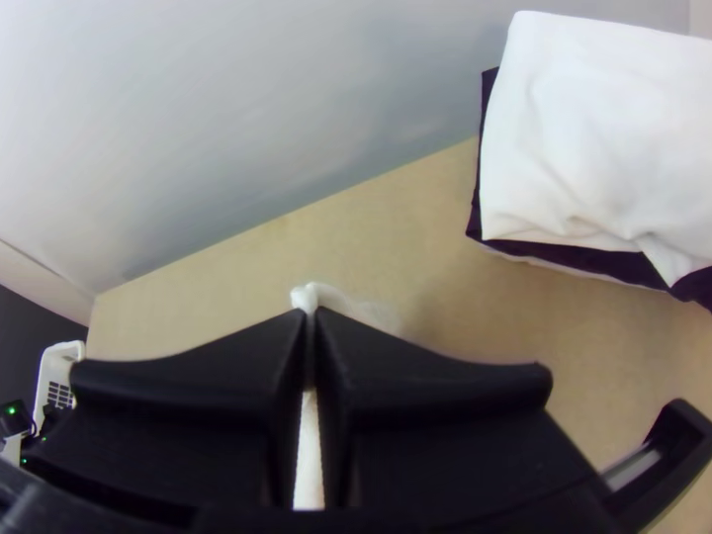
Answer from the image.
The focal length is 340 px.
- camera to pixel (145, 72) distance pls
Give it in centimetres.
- 35.8 centimetres
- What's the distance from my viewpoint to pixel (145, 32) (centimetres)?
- 30.4 centimetres
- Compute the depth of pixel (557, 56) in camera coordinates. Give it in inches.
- 7.9 inches
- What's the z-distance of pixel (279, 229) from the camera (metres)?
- 0.479 metres
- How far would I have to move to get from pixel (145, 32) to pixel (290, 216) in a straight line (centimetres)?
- 34.3 centimetres
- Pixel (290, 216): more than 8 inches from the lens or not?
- yes
